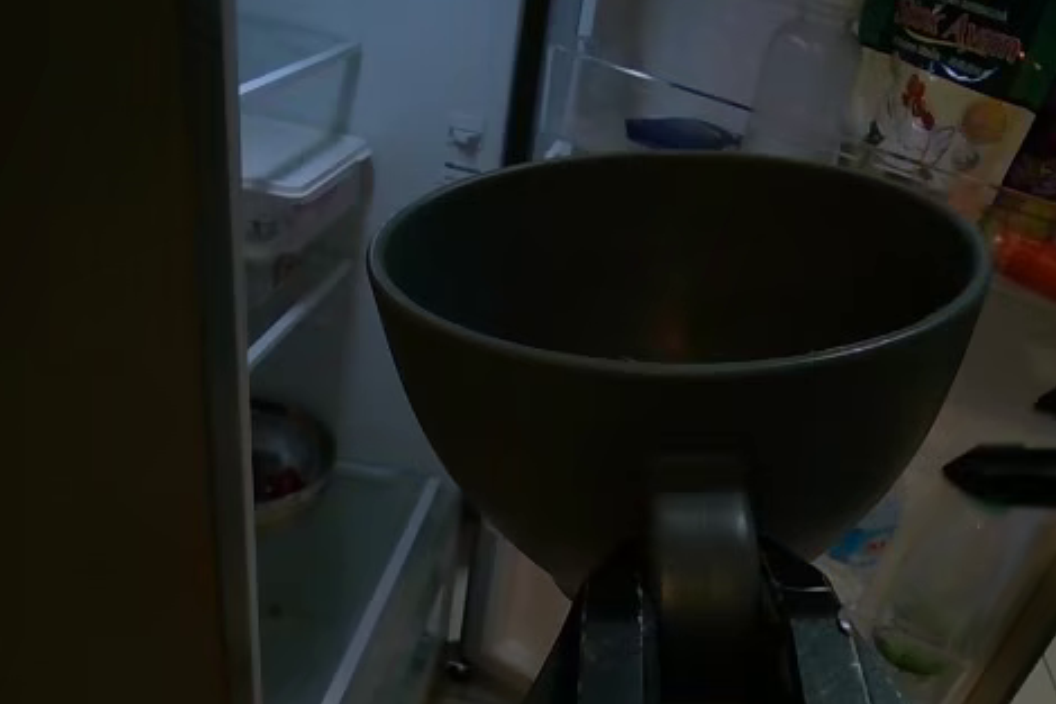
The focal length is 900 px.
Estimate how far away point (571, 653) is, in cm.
8.3
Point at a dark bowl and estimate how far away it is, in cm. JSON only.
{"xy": [596, 320], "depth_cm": 19.2}
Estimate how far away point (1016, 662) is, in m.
0.680
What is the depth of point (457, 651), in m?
0.994
